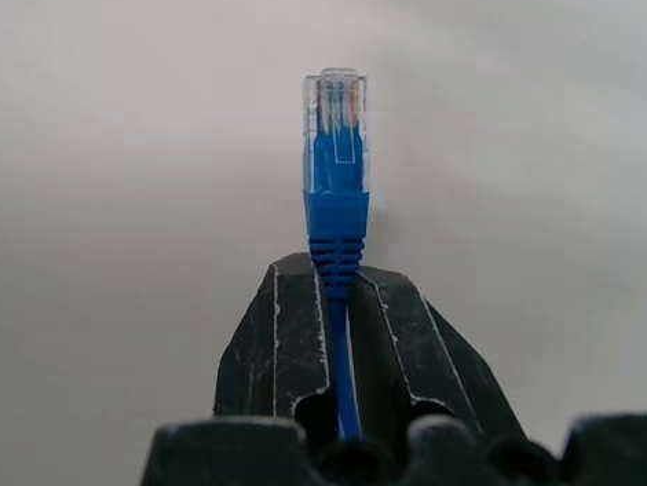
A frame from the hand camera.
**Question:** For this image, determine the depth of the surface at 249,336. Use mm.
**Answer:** 71 millimetres

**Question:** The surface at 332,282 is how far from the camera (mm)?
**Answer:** 101 millimetres

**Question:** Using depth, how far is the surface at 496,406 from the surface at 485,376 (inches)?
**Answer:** 0.2 inches

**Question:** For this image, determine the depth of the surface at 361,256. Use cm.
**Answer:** 10.3 centimetres

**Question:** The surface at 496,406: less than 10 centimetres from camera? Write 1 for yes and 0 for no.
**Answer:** 1

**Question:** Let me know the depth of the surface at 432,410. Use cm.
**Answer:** 6.3 centimetres

